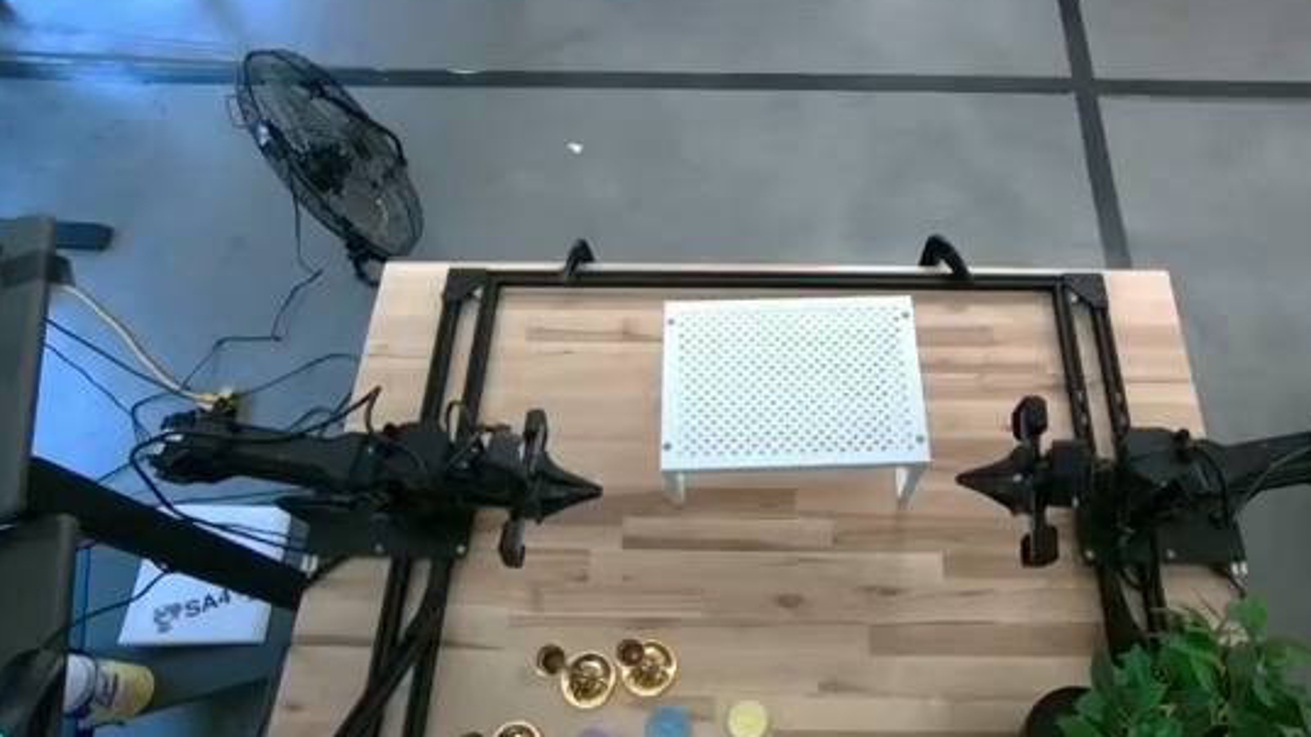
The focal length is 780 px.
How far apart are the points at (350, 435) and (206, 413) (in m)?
0.161
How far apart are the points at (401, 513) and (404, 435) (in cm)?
15.8
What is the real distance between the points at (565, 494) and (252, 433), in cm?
34.8
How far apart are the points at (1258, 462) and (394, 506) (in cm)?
97.7
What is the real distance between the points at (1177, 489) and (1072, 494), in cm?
12.4
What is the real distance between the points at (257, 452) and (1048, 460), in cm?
86.9
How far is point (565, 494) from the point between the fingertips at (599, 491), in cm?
4.0
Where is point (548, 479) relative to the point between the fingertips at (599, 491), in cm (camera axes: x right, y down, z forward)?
-5.7, -1.5, -0.8
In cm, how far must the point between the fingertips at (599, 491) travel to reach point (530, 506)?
8.0
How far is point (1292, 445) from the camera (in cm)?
86.1
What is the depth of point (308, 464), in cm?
85.1
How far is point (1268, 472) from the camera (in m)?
0.853
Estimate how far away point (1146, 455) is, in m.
0.780
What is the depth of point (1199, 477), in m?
0.847
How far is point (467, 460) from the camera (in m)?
0.873
